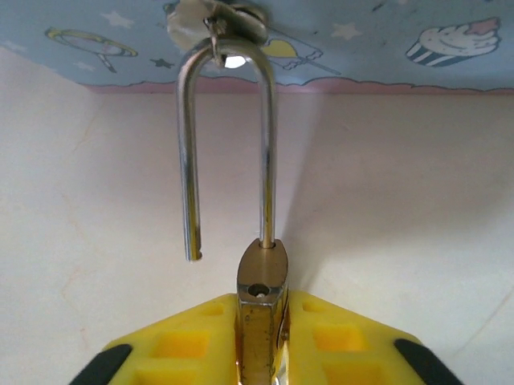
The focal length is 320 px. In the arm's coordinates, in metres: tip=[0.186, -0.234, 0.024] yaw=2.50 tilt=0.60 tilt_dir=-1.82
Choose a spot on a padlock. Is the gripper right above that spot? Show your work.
Padlock: pixel (261, 277)
Spot straight below the gripper: (262, 309)
Offset right in the picture ≈ 0.003 m
Offset up in the picture ≈ 0.011 m
Picture right, in the arm's axes = (cos(yaw), sin(yaw)) = (cos(2.50), sin(2.50)) = (-0.801, 0.598)
Picture up, in the arm's axes = (-sin(yaw), cos(yaw)) = (-0.598, -0.801)
Move = offset right × picture right + offset up × picture up = 0.003 × (-0.801, 0.598) + 0.011 × (-0.598, -0.801) = (-0.009, -0.007) m
Target = tip + move = (0.186, -0.234) + (-0.009, -0.007) = (0.177, -0.241) m
Distance to move = √((-0.009)² + (-0.007)²) = 0.011 m
Lined up (within 0.02 m)? 0.011 < 0.02, so yes
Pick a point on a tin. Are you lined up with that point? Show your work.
Tin: pixel (361, 36)
Spot straight below the gripper: (262, 309)
Offset right in the picture ≈ 0.030 m
Offset up in the picture ≈ 0.066 m
Picture right, in the arm's axes = (cos(yaw), sin(yaw)) = (cos(2.50), sin(2.50)) = (-0.801, 0.598)
Picture up, in the arm's axes = (-sin(yaw), cos(yaw)) = (-0.598, -0.801)
Move = offset right × picture right + offset up × picture up = 0.030 × (-0.801, 0.598) + 0.066 × (-0.598, -0.801) = (-0.063, -0.035) m
Target = tip + move = (0.186, -0.234) + (-0.063, -0.035) = (0.123, -0.269) m
Distance to move = √((-0.063)² + (-0.035)²) = 0.072 m
Lined up (within 0.02 m)? 0.072 ≥ 0.02, so no
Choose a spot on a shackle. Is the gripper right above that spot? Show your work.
Shackle: pixel (189, 160)
Spot straight below the gripper: (262, 309)
Offset right in the picture ≈ -0.009 m
Offset up in the picture ≈ 0.039 m
Picture right, in the arm's axes = (cos(yaw), sin(yaw)) = (cos(2.50), sin(2.50)) = (-0.801, 0.598)
Picture up, in the arm's axes = (-sin(yaw), cos(yaw)) = (-0.598, -0.801)
Move = offset right × picture right + offset up × picture up = -0.009 × (-0.801, 0.598) + 0.039 × (-0.598, -0.801) = (-0.016, -0.037) m
Target = tip + move = (0.186, -0.234) + (-0.016, -0.037) = (0.170, -0.271) m
Distance to move = √((-0.016)² + (-0.037)²) = 0.040 m
Lined up (within 0.02 m)? 0.040 ≥ 0.02, so no
